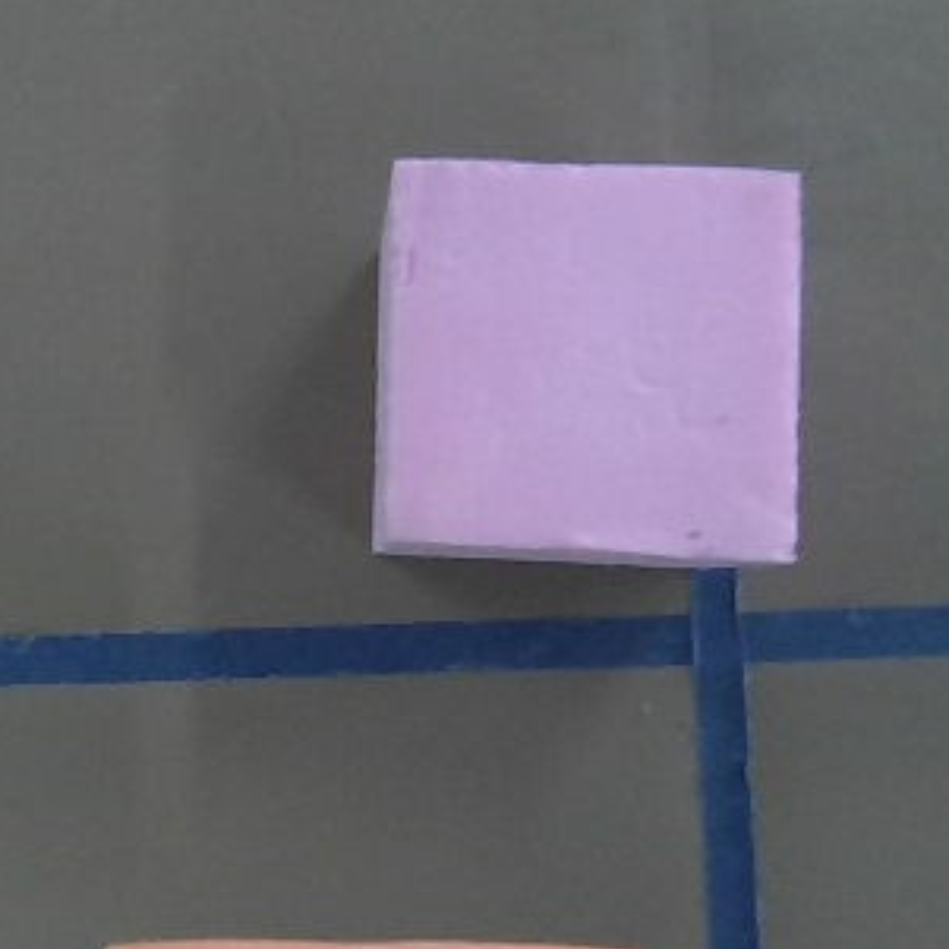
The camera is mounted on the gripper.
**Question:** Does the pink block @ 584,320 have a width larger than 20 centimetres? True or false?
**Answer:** False

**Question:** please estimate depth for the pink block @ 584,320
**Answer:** 22.3 centimetres

